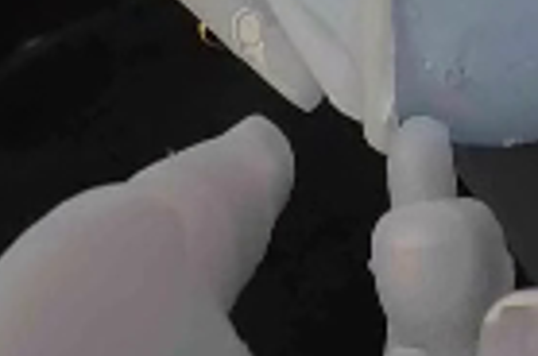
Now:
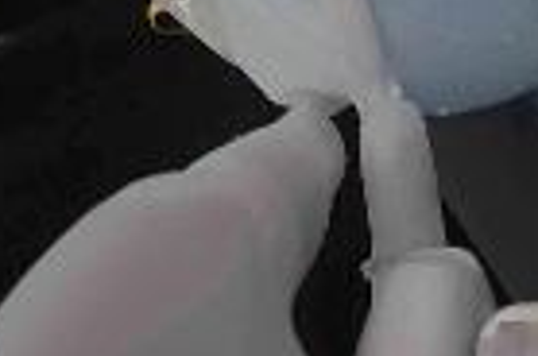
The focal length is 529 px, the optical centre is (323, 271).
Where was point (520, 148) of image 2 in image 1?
out of view
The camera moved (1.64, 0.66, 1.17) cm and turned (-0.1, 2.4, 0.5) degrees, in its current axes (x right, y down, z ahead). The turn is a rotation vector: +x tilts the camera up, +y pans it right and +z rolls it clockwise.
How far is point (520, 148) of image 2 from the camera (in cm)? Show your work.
In image 1: out of view, so can't triangulate
Depth: about 27.4 cm
